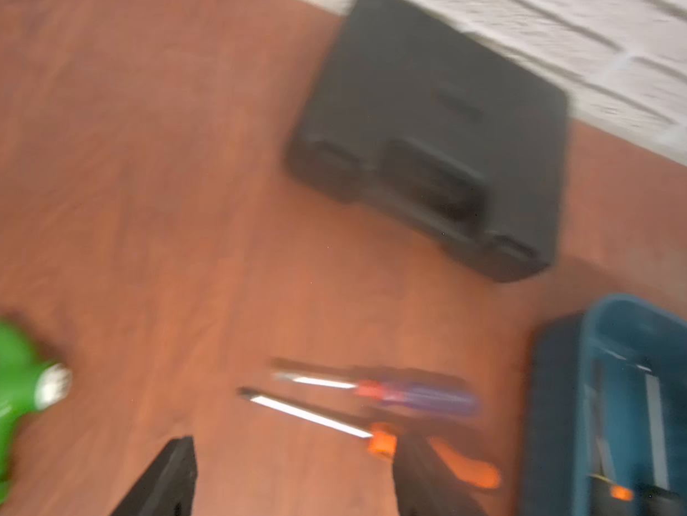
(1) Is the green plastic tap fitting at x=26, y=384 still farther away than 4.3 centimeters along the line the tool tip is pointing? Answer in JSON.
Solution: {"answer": true}
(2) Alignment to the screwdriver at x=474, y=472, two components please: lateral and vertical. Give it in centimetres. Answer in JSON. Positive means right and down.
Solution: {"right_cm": 13.0, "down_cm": 18.5}
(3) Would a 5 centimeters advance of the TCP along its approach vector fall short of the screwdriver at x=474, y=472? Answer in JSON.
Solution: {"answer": true}
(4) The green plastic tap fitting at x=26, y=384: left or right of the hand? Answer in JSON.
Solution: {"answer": "left"}
